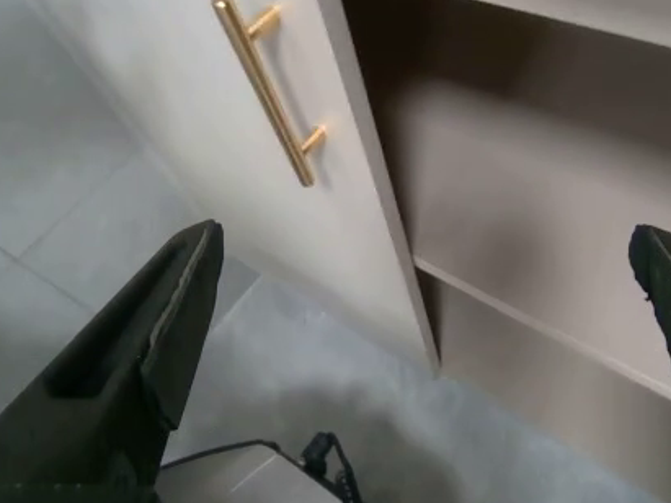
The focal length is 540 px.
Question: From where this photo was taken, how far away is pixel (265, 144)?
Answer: 44.9 centimeters.

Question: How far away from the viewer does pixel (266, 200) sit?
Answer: 57.8 centimeters.

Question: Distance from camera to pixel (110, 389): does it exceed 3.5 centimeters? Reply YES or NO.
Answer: YES.

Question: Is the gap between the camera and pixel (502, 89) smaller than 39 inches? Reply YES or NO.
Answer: YES.

